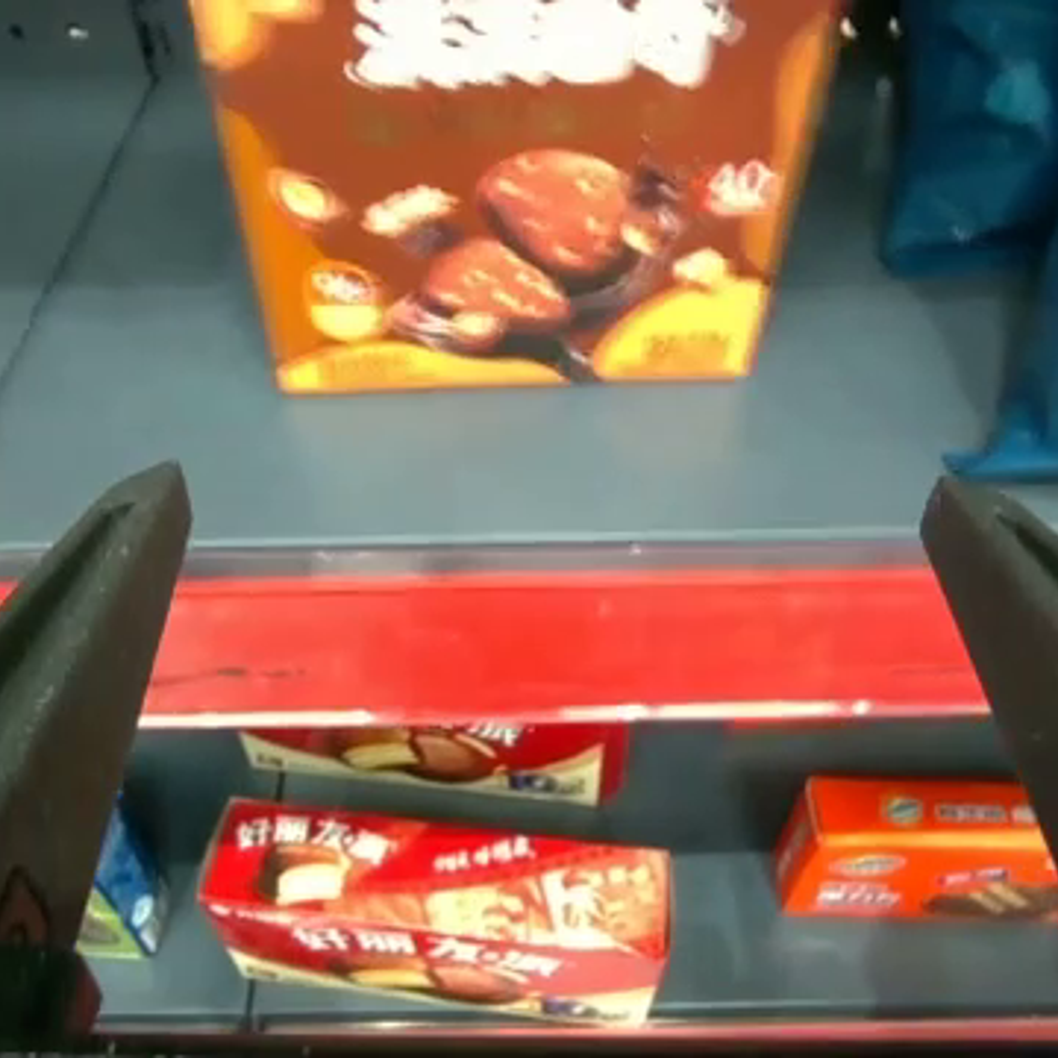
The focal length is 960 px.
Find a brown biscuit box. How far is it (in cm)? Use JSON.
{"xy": [515, 163], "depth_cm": 21.6}
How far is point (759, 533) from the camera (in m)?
0.231
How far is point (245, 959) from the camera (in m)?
0.534
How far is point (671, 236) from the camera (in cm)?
23.3
